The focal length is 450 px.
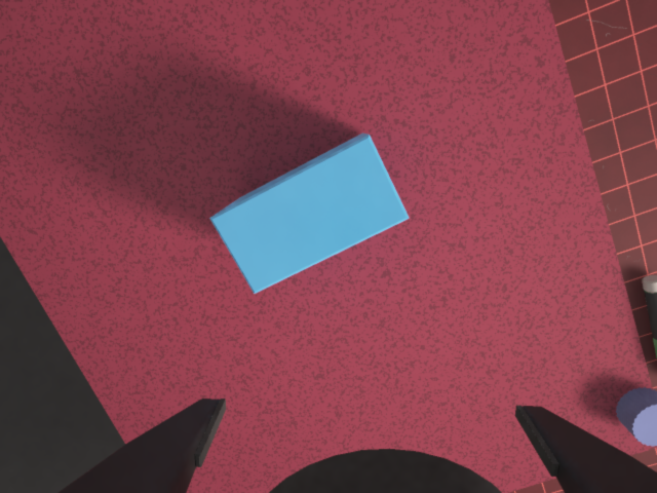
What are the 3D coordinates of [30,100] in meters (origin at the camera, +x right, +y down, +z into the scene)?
(-0.208, -0.102, 0.313)

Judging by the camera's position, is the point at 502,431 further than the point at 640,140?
Yes

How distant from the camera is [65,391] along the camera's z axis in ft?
3.784

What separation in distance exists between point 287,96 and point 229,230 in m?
0.113

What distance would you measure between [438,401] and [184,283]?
0.222 metres

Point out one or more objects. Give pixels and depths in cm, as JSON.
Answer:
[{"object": "block", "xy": [310, 214], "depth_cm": 24.7}, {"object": "cap", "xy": [640, 414], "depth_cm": 33.7}]

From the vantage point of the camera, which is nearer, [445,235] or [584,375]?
[445,235]

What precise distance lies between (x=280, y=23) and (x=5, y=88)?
0.197 metres

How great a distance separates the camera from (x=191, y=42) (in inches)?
11.84

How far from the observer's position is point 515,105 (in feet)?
0.999

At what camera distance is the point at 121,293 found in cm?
34.8

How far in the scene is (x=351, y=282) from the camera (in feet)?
1.116

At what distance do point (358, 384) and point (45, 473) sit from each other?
1272mm

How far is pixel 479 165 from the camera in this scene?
1.035ft

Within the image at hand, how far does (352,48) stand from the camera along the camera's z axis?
0.299m

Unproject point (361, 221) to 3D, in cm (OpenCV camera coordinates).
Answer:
(1.8, -1.4, 24.7)

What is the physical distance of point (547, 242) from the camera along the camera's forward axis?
0.328 m
